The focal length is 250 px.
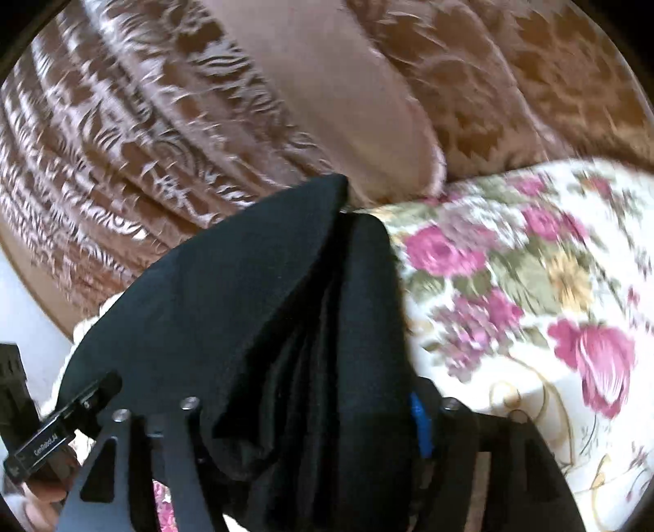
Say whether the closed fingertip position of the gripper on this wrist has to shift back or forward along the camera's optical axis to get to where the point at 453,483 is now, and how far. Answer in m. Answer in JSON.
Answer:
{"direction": "back", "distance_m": 0.087}

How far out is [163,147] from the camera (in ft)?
0.817

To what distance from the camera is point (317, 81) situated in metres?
0.160

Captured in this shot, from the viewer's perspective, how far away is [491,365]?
100mm

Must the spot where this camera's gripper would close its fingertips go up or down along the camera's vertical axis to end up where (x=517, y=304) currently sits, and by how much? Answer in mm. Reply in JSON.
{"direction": "up", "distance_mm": 25}

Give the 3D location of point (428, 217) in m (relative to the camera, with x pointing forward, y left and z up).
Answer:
(0.200, -0.094, 0.059)

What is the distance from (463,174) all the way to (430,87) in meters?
0.118

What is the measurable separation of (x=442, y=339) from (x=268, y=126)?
300mm

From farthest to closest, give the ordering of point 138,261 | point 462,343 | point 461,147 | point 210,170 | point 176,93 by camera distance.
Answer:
1. point 138,261
2. point 210,170
3. point 461,147
4. point 176,93
5. point 462,343

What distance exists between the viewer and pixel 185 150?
262 mm

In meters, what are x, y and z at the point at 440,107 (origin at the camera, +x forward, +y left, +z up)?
(0.189, -0.122, 0.183)

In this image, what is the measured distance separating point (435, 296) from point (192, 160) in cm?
32.5

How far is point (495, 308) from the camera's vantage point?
120 millimetres

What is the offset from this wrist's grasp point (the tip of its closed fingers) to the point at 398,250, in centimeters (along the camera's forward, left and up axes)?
(5.9, -5.9, 6.4)

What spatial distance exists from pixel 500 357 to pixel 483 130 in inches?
9.64

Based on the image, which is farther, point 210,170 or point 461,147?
point 210,170

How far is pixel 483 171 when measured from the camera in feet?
0.787

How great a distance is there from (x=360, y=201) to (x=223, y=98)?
211 mm

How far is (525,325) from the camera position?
0.336 feet

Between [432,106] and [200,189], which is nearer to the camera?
[432,106]

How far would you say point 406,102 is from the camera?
6.28 inches

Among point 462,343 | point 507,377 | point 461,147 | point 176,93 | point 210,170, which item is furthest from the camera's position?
point 210,170

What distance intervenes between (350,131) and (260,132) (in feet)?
0.434

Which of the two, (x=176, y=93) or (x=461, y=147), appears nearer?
(x=176, y=93)

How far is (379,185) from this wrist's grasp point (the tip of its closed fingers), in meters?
0.188

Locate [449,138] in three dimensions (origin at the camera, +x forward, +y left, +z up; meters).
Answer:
(0.218, -0.141, 0.162)

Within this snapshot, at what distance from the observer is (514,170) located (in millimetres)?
224
